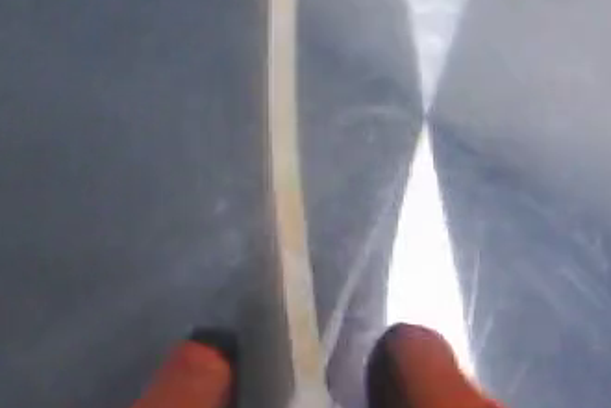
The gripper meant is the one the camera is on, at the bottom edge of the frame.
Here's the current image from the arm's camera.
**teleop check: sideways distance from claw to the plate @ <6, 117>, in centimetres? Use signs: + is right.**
-6.0

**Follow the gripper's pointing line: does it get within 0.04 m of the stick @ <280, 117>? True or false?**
True

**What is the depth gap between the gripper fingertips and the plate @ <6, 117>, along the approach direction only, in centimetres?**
7.0

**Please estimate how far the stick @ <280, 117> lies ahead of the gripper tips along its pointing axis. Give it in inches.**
2.9

